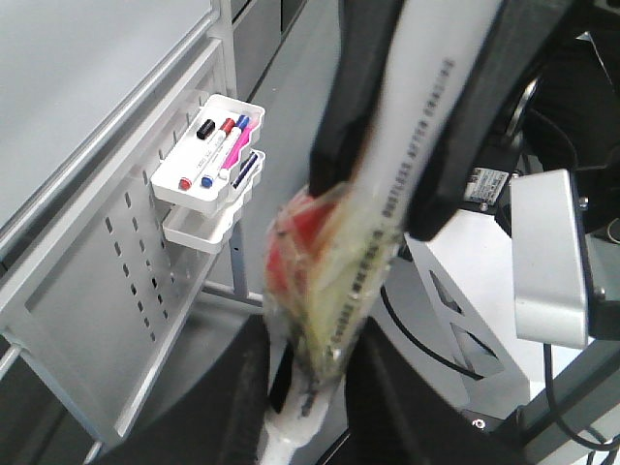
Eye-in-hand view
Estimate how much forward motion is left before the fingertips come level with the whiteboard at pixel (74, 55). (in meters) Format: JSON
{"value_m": 0.321}
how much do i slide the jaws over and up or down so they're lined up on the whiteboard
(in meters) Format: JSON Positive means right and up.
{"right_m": -0.189, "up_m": 0.054}
